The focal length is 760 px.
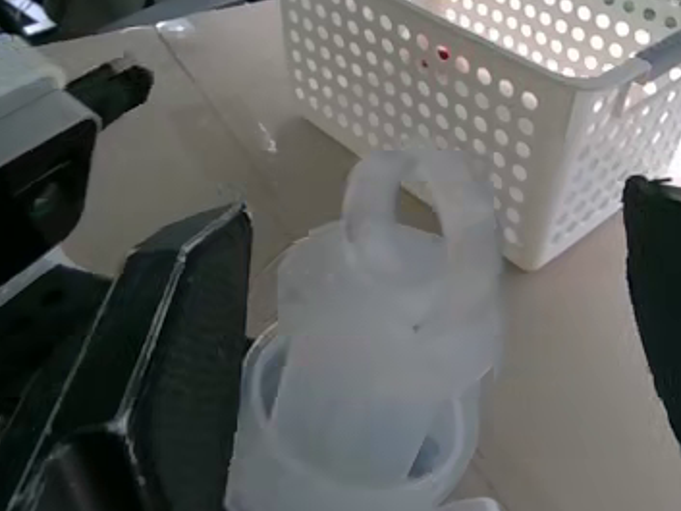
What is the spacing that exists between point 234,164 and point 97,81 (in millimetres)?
321

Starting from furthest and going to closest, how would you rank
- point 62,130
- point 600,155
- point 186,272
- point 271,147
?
point 271,147 > point 600,155 > point 62,130 > point 186,272

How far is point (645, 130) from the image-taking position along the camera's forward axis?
1.372 ft

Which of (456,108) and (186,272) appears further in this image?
(456,108)

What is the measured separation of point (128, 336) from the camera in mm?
70

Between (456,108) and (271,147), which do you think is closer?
(456,108)

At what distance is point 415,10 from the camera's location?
1.277 ft

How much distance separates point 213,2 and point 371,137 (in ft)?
1.801

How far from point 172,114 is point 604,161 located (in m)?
0.314

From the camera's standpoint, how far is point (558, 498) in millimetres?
334

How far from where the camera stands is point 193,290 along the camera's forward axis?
78 mm

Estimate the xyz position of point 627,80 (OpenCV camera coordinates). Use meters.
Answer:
(0.136, -0.082, 0.344)

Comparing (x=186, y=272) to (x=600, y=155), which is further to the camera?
(x=600, y=155)

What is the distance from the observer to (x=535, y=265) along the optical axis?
1.408ft

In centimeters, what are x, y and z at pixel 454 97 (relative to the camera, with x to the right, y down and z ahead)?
(6.2, -8.6, 40.3)

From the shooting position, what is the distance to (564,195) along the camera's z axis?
1.299 feet

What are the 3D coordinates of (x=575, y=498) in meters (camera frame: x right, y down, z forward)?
(0.103, 0.105, 0.335)

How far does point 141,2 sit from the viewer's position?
1.018 m

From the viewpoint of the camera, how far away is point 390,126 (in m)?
0.470

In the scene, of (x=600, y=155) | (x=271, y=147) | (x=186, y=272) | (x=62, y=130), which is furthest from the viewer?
(x=271, y=147)

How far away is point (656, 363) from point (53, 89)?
0.129 metres

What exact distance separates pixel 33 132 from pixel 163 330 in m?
0.097

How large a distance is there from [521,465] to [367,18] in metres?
0.256
